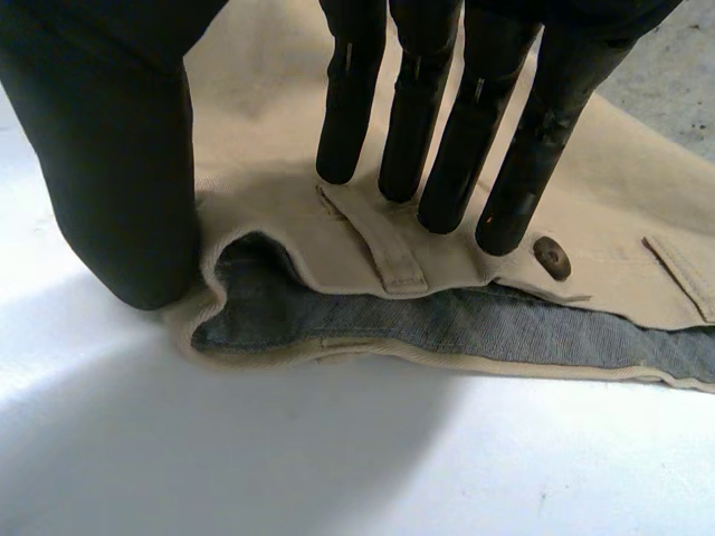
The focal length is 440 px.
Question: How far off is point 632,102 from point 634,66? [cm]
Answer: 4.4

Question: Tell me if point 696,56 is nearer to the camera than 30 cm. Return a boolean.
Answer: false

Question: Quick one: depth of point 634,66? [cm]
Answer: 56.9

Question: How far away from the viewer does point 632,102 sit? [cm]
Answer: 58.1

